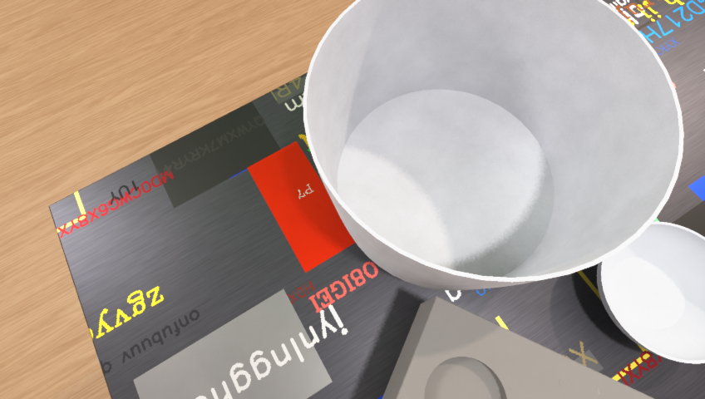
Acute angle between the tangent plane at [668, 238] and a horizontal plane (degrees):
55
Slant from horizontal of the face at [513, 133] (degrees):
0
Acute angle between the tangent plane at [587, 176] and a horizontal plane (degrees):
86
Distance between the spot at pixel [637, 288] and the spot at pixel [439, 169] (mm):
162
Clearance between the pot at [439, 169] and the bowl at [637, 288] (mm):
27
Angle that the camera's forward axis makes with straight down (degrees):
20
